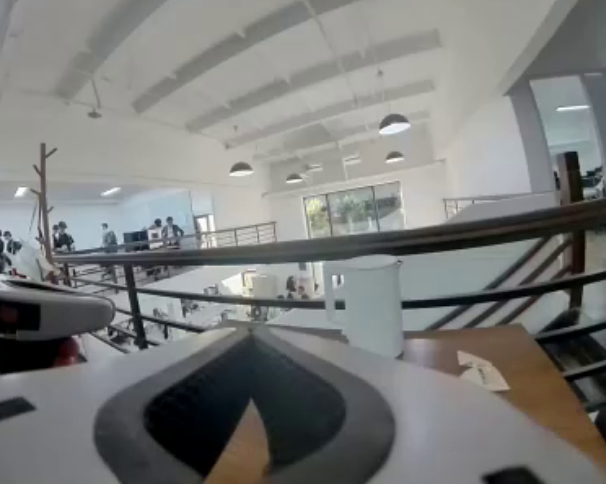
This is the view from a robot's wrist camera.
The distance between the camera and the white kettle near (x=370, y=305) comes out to 59 centimetres.
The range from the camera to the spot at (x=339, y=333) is 80 centimetres.
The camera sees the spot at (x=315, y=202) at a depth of 647 centimetres.
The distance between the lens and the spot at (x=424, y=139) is 574 centimetres.
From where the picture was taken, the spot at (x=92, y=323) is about 14 centimetres away.
